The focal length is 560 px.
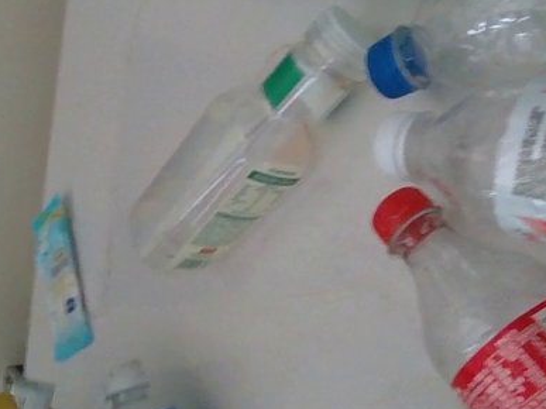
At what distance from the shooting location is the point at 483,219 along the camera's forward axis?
0.209 m

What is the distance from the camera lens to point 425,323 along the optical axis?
9.33 inches

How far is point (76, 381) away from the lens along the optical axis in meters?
0.597

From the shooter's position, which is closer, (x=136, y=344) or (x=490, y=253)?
(x=490, y=253)

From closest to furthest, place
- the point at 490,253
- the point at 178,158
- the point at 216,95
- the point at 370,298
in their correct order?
the point at 490,253 < the point at 370,298 < the point at 178,158 < the point at 216,95

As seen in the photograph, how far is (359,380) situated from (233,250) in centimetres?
14.0

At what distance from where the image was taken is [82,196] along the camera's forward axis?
61.4cm

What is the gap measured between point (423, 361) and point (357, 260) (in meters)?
0.068

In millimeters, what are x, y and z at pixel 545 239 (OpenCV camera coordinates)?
(97, 12, 195)

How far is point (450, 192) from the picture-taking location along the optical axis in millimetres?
230

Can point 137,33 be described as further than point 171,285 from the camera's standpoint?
Yes

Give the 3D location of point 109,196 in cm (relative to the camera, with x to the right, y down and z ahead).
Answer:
(-16.5, -0.8, 56.4)

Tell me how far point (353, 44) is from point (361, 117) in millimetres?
51

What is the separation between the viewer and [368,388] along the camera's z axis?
1.010 feet

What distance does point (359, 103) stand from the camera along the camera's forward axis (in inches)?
12.88

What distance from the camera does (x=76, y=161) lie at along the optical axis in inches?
24.80

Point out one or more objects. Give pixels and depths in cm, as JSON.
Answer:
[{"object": "red-capped bottle", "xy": [526, 343], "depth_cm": 18.9}, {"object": "green-collared bottle", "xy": [244, 167], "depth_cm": 32.0}]

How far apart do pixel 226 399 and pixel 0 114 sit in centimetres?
51.1
